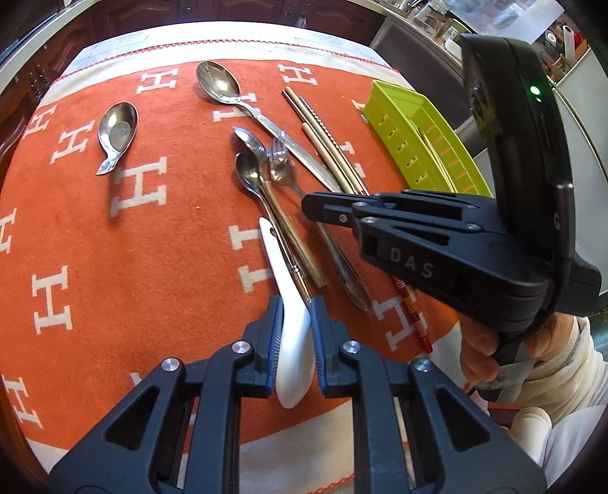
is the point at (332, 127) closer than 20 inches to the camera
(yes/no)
Yes

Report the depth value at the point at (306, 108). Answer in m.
Roughly 0.216 metres from the viewpoint.

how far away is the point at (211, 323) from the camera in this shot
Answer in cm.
About 12.8 centimetres from the camera.

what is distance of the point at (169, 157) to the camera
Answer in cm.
Depth: 15.6 centimetres.

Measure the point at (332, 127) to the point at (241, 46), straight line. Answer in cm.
That's roughly 20.0 centimetres.

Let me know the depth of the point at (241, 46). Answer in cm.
About 24.6 centimetres from the camera.

